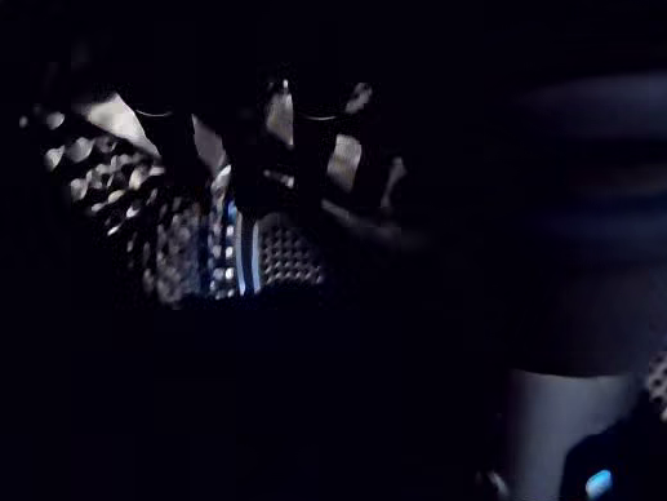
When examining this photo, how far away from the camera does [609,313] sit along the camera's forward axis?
2.60 inches

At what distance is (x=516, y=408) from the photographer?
82 mm

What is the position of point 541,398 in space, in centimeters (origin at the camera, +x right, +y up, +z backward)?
(4.2, -3.0, -7.9)

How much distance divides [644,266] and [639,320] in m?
0.013

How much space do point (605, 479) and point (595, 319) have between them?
0.131 ft

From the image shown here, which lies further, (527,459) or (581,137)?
(527,459)

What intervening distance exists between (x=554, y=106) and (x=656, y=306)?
4.2 cm

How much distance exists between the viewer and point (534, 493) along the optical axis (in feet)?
0.281

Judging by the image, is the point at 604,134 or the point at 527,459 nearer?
the point at 604,134

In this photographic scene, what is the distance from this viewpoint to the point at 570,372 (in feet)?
0.244

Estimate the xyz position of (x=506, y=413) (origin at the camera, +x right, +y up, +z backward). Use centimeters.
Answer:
(3.7, -3.5, -8.4)

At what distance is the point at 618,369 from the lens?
7.2 centimetres

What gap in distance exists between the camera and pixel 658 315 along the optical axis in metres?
0.066

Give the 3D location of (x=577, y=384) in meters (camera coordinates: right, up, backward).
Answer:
(0.047, -0.026, -0.075)

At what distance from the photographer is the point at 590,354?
0.071 meters

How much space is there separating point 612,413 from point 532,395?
15mm

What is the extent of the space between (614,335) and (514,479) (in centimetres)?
4.2

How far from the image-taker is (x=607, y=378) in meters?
0.074

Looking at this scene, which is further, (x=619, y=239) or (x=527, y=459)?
(x=527, y=459)

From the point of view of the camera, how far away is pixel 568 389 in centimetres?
7.6
